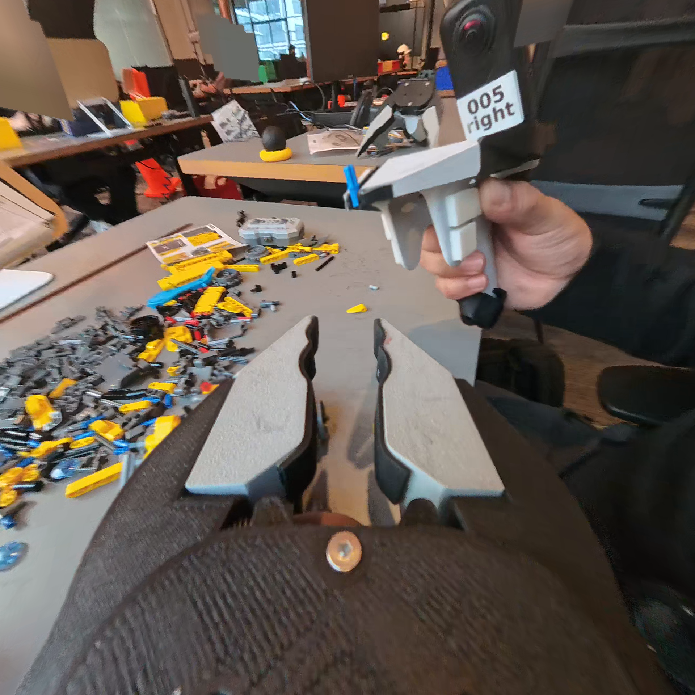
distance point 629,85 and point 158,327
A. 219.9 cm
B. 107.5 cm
B
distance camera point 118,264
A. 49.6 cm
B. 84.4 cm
A
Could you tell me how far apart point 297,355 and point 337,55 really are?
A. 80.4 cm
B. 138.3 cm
B
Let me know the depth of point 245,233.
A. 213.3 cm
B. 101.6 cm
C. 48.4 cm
C
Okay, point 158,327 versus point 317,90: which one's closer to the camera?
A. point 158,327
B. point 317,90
A
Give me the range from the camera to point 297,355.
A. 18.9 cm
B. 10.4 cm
B
